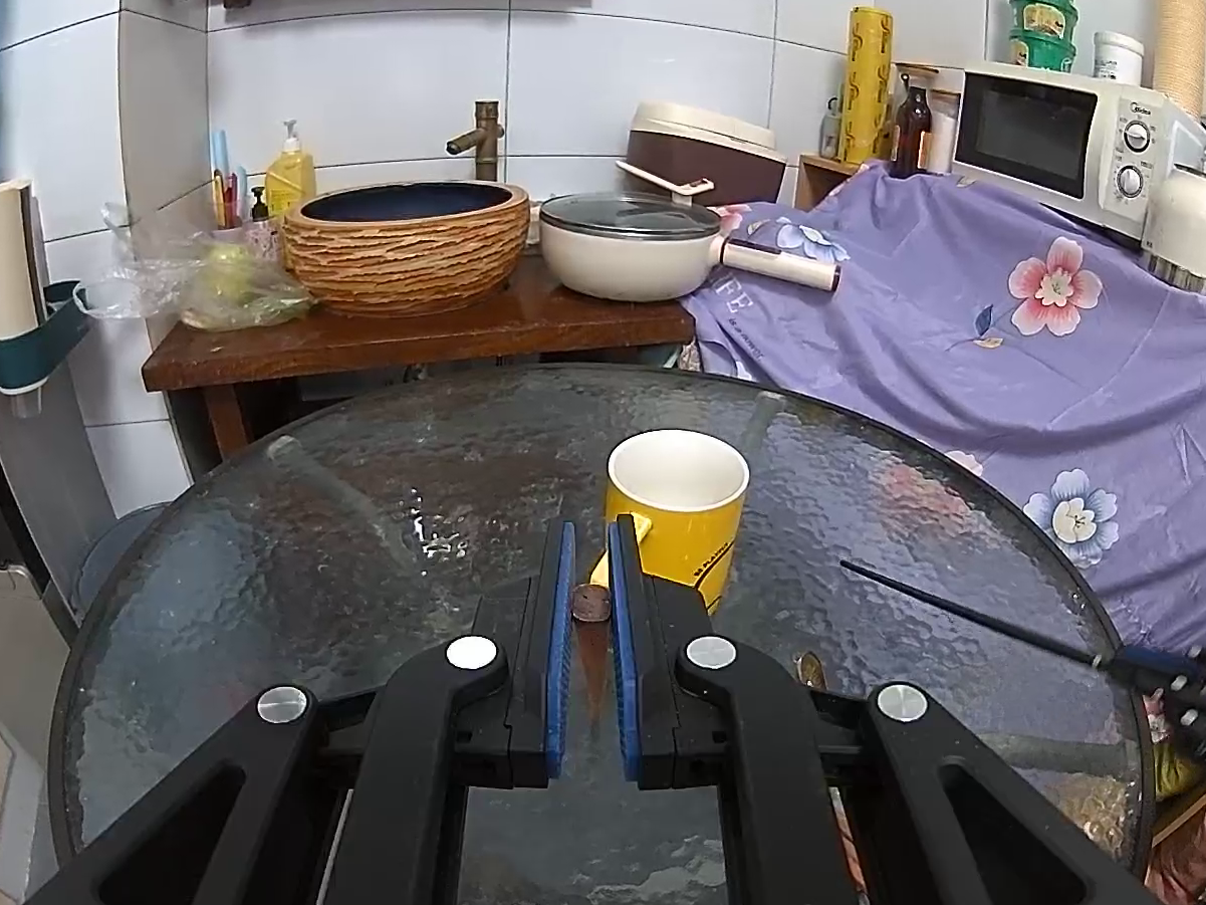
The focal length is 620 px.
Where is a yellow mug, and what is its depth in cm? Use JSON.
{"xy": [677, 503], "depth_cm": 33.0}
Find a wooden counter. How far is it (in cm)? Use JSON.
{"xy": [416, 332], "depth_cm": 78.7}
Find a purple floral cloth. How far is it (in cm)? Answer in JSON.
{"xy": [1048, 353], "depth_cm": 71.0}
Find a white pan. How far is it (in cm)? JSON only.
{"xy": [637, 252], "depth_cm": 83.3}
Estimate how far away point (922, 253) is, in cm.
95.6
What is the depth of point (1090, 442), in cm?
60.3
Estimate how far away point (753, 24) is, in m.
1.170
